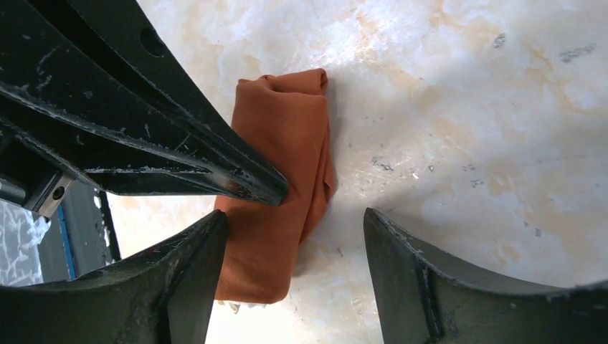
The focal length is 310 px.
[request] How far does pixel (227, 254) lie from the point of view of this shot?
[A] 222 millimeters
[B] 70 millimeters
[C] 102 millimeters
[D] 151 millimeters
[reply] D
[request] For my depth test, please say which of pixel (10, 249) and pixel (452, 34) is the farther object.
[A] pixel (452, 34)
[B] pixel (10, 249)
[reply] B
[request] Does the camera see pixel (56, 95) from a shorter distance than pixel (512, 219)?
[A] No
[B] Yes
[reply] B
